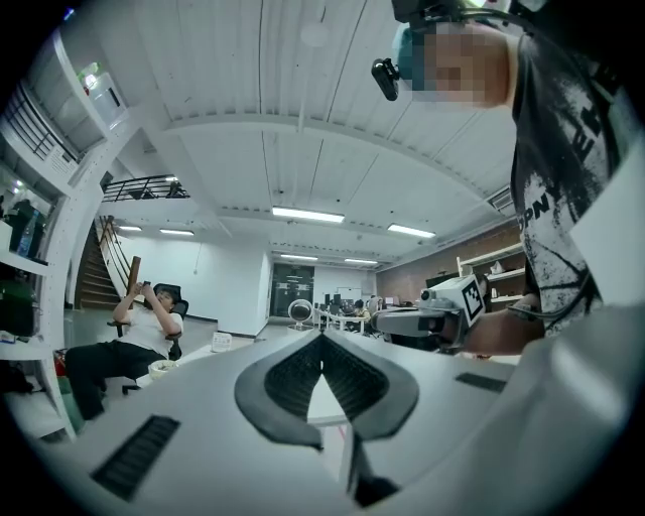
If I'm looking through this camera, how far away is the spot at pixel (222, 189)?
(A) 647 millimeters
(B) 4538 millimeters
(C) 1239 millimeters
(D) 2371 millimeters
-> D
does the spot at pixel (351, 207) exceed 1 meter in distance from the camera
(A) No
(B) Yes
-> B
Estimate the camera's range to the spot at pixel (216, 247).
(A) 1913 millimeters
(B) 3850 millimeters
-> B
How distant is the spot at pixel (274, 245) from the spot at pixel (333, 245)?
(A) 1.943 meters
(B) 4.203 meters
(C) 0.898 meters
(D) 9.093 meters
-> A
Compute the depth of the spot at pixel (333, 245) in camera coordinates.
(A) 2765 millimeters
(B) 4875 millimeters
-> B
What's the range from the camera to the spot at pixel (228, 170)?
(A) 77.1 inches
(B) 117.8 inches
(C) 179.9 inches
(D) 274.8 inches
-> A
